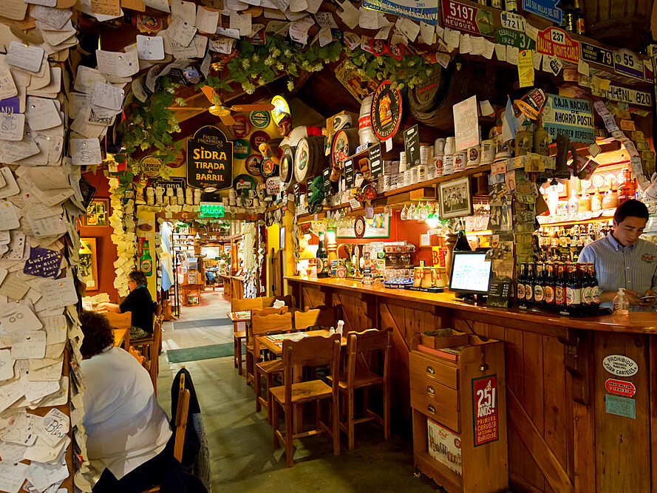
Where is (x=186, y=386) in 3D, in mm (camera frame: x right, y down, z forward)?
(-758, 748, 2260)

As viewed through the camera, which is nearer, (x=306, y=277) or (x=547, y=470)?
(x=547, y=470)

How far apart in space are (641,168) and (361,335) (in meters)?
3.08

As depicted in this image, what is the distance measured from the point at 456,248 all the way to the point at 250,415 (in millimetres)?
2693

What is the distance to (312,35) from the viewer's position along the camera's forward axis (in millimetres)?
2394

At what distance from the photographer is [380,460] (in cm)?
333

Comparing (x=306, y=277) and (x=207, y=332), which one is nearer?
(x=306, y=277)

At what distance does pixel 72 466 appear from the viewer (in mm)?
1787

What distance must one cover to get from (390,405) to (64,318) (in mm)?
3169

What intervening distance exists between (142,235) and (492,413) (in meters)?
6.66

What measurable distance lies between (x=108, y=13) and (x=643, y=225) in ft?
12.1

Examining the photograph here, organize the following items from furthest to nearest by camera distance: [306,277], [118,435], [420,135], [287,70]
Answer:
[306,277] → [420,135] → [287,70] → [118,435]

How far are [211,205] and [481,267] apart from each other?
5784 millimetres

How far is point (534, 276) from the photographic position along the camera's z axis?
2.72 meters

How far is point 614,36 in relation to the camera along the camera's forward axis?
3252mm

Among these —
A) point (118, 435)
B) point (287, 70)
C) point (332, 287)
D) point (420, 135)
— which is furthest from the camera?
point (332, 287)

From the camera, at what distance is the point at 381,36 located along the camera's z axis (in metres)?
2.45

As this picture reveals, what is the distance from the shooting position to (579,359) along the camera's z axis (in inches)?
95.7

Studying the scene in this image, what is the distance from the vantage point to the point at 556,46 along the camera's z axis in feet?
9.87

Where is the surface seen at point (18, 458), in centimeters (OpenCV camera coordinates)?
(-124, 85, 171)

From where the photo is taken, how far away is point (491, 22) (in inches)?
108

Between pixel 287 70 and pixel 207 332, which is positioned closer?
pixel 287 70

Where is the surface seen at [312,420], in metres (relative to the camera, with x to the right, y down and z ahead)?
(-0.16, 1.74, 4.17)
